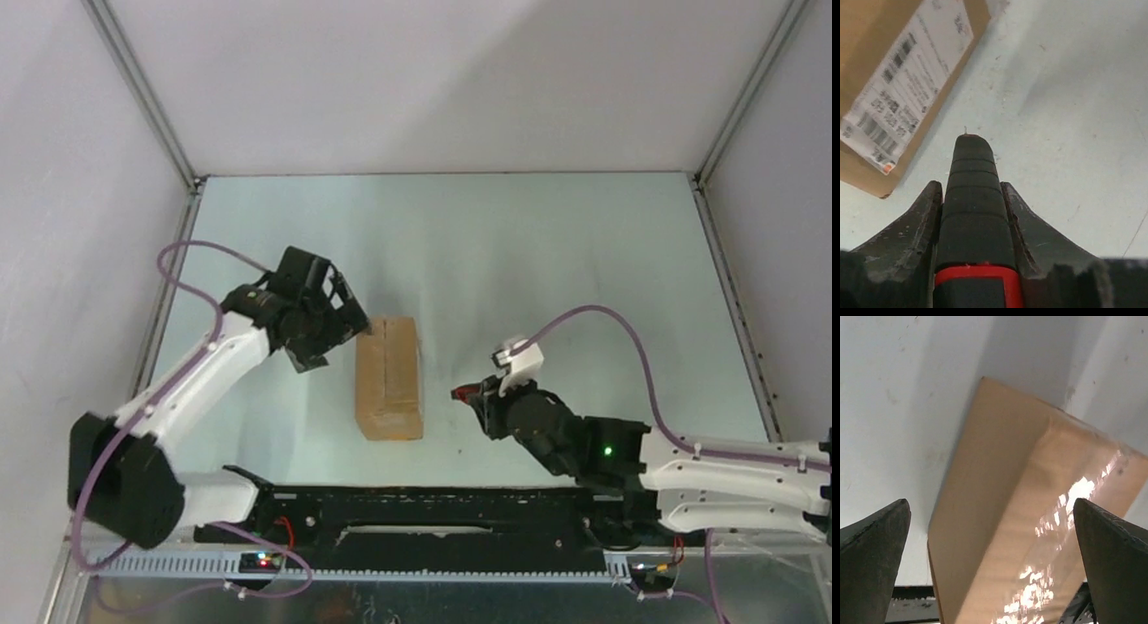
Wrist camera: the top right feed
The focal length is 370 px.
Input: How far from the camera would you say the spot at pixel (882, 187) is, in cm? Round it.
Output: 27cm
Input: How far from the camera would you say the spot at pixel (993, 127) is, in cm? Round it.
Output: 29cm
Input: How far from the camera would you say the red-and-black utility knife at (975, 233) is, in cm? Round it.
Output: 9cm
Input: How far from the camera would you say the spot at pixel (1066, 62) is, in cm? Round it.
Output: 30cm
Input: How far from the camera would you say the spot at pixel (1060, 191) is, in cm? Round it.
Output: 27cm
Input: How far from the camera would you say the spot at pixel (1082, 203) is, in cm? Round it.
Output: 27cm
